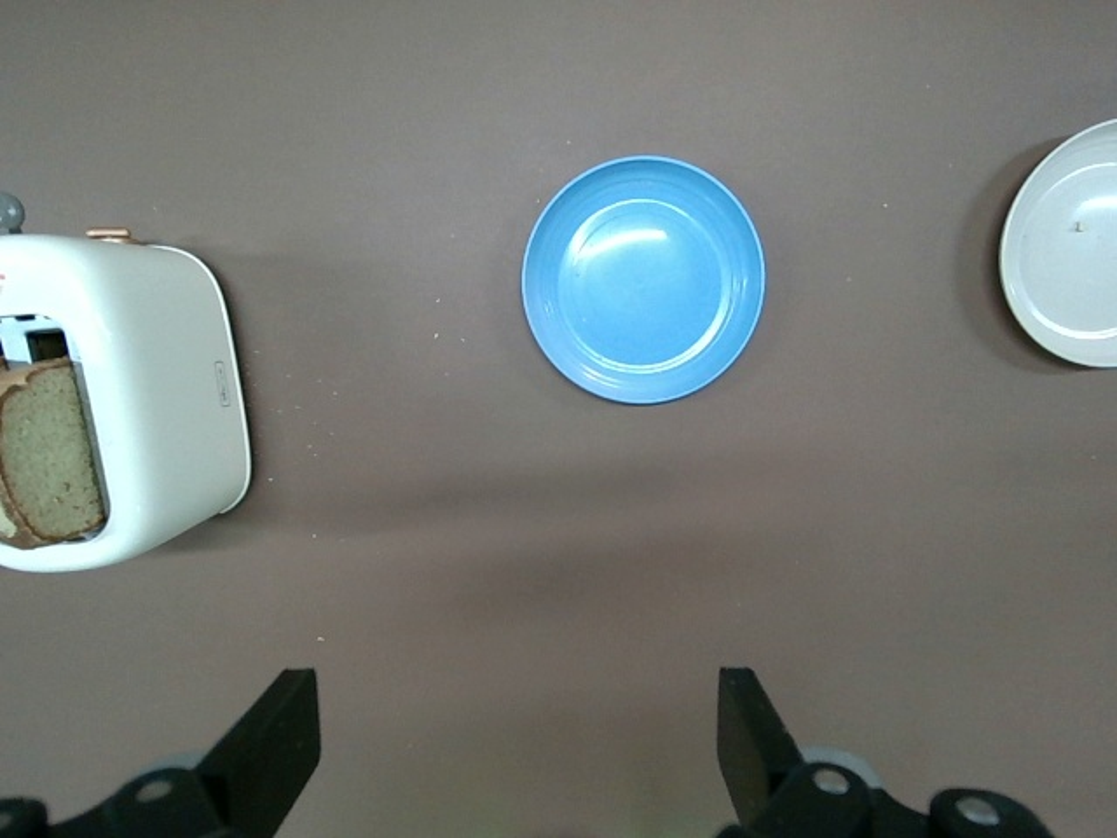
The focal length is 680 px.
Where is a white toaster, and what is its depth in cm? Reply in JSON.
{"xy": [137, 315], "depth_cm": 44.9}
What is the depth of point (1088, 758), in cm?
64.9
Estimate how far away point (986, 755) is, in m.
0.648
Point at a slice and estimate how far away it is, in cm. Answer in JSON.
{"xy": [53, 505], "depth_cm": 41.7}
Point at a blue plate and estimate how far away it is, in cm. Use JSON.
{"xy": [646, 257], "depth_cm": 56.2}
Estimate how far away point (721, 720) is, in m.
0.146
